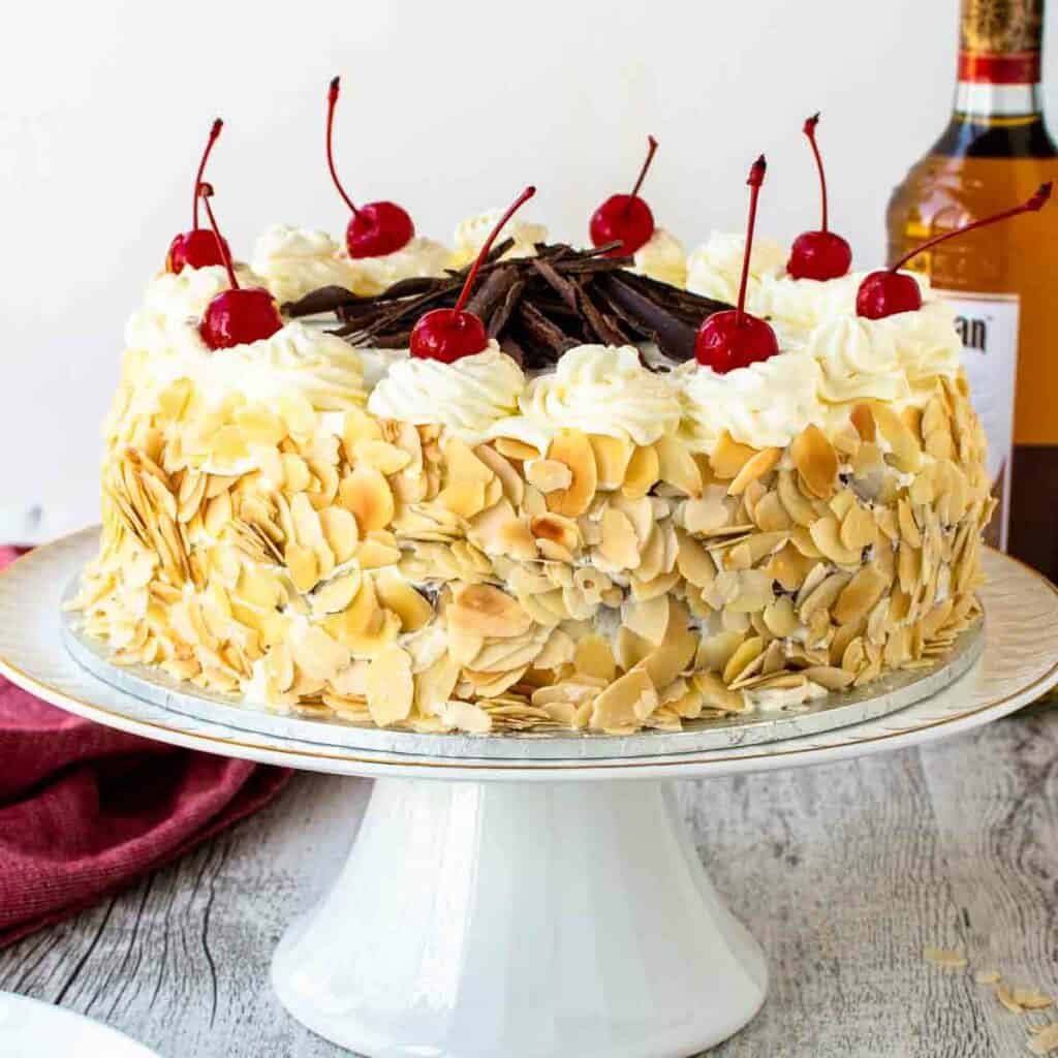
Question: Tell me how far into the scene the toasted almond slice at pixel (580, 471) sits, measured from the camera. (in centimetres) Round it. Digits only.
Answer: 75

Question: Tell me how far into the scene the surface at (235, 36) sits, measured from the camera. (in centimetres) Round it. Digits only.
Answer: 118

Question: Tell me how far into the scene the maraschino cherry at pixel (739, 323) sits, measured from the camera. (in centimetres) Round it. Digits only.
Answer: 77

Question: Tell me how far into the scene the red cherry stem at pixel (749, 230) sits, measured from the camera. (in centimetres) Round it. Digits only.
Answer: 76

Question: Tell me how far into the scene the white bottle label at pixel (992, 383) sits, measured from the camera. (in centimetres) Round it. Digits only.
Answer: 106

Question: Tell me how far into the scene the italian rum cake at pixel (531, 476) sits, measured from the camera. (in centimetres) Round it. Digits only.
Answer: 75

